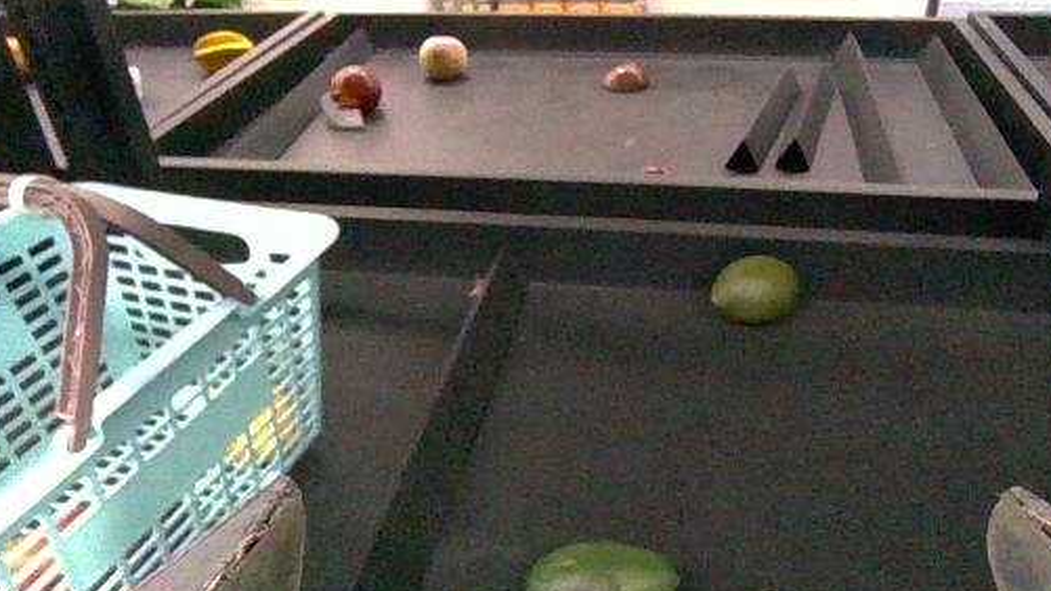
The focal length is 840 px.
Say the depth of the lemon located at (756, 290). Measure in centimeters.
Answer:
82.7
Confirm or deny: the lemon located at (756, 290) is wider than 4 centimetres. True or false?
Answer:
true
